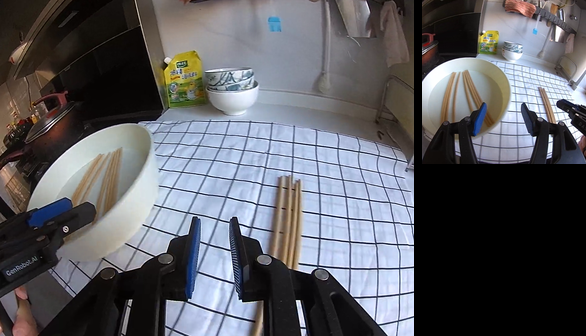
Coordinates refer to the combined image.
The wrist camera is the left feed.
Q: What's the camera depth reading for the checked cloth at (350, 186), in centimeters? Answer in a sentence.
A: The checked cloth at (350, 186) appears at a camera distance of 24.2 cm.
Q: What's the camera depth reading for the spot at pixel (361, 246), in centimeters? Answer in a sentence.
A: The spot at pixel (361, 246) appears at a camera distance of 16.8 cm.
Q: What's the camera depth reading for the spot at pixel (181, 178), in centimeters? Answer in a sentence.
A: The spot at pixel (181, 178) appears at a camera distance of 32.3 cm.
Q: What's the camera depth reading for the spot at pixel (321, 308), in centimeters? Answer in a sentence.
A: The spot at pixel (321, 308) appears at a camera distance of 4.2 cm.
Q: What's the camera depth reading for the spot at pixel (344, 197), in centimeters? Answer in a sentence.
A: The spot at pixel (344, 197) appears at a camera distance of 23.0 cm.
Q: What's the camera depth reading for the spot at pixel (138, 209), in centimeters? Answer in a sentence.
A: The spot at pixel (138, 209) appears at a camera distance of 23.0 cm.
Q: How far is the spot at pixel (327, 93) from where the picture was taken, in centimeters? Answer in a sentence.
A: The distance between the lens and the spot at pixel (327, 93) is 40.5 cm.
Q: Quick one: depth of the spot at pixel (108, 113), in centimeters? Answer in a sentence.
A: The spot at pixel (108, 113) appears at a camera distance of 65.4 cm.
